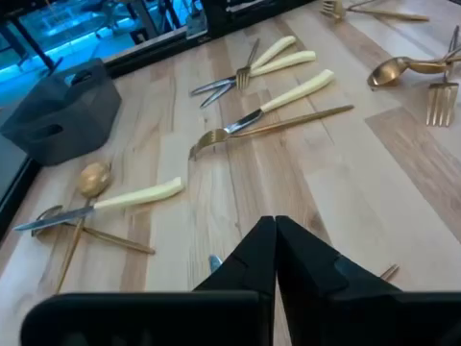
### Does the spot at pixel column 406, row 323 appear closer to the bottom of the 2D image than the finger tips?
Yes.

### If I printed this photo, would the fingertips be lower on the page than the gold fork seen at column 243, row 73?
Yes.

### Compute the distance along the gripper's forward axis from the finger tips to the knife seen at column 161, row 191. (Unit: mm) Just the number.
239

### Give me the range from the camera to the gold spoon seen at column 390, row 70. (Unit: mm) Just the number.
380

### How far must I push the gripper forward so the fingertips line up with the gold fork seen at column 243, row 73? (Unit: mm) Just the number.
446

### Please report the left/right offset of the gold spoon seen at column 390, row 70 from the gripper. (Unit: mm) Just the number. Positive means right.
167

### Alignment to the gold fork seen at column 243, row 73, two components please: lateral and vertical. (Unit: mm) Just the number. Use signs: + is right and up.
(-14, 39)

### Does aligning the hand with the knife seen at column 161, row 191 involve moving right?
No.

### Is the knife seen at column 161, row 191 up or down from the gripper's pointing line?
down

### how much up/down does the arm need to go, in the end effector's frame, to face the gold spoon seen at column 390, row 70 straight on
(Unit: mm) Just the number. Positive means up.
47

